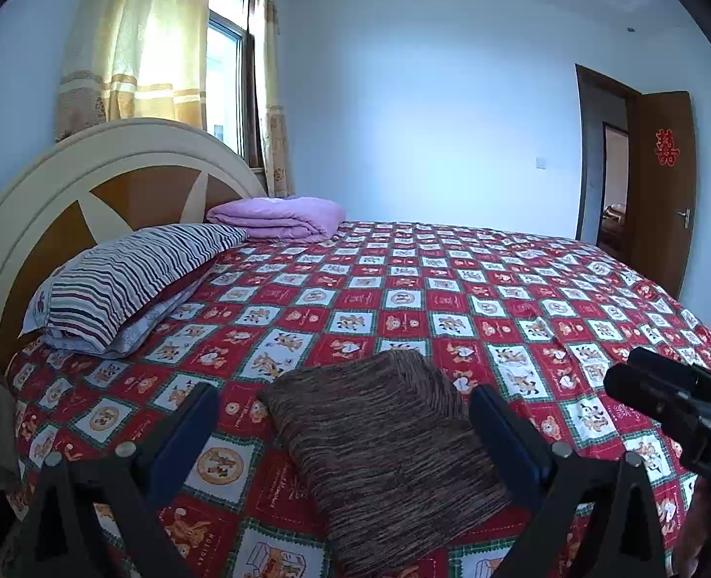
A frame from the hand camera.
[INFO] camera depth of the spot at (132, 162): 705 mm
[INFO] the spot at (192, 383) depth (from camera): 358 mm
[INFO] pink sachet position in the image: No pink sachet in this image
